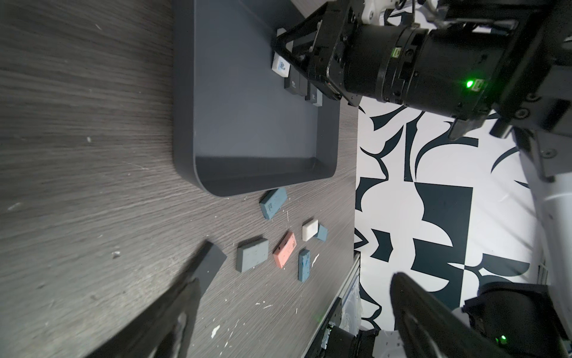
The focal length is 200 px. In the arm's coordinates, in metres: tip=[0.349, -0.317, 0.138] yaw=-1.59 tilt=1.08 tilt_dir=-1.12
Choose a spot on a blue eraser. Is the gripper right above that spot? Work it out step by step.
Blue eraser: at (304, 254)
Going straight down, the gripper lands at: (160, 235)
Offset right in the picture ≈ 0.231 m
Offset up in the picture ≈ -0.102 m
Picture right, in the arm's axes = (cos(yaw), sin(yaw)) = (cos(-1.59), sin(-1.59)) = (-0.019, -1.000)
Picture up, in the arm's axes = (-sin(yaw), cos(yaw)) = (1.000, -0.019)
Move = offset right × picture right + offset up × picture up = 0.231 × (-0.019, -1.000) + (-0.102) × (1.000, -0.019) = (-0.106, -0.229) m
New position = tip + move = (0.349, -0.317) + (-0.106, -0.229) = (0.243, -0.546) m
Length of the move = √((-0.106)² + (-0.229)²) = 0.252 m
Lined up (within 0.02 m)? 0.252 ≥ 0.02, so no
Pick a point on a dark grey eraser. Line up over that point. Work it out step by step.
Dark grey eraser: at (293, 80)
Going straight down, the gripper lands at: (160, 235)
Offset right in the picture ≈ 0.167 m
Offset up in the picture ≈ 0.159 m
Picture right, in the arm's axes = (cos(yaw), sin(yaw)) = (cos(-1.59), sin(-1.59)) = (-0.019, -1.000)
Picture up, in the arm's axes = (-sin(yaw), cos(yaw)) = (1.000, -0.019)
Move = offset right × picture right + offset up × picture up = 0.167 × (-0.019, -1.000) + 0.159 × (1.000, -0.019) = (0.156, -0.170) m
New position = tip + move = (0.349, -0.317) + (0.156, -0.170) = (0.505, -0.487) m
Length of the move = √(0.156² + (-0.170)²) = 0.231 m
Lined up before moving (within 0.02 m)? 0.231 ≥ 0.02, so no
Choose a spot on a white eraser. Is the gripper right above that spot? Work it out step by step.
White eraser: at (310, 228)
Going straight down, the gripper lands at: (160, 235)
Offset right in the picture ≈ 0.250 m
Offset up in the picture ≈ -0.062 m, ignoring height (the point only appears above the landing spot because of the viewpoint)
Picture right, in the arm's axes = (cos(yaw), sin(yaw)) = (cos(-1.59), sin(-1.59)) = (-0.019, -1.000)
Picture up, in the arm's axes = (-sin(yaw), cos(yaw)) = (1.000, -0.019)
Move = offset right × picture right + offset up × picture up = 0.250 × (-0.019, -1.000) + (-0.062) × (1.000, -0.019) = (-0.067, -0.249) m
New position = tip + move = (0.349, -0.317) + (-0.067, -0.249) = (0.282, -0.566) m
Length of the move = √((-0.067)² + (-0.249)²) = 0.258 m
Lined up (within 0.02 m)? 0.258 ≥ 0.02, so no
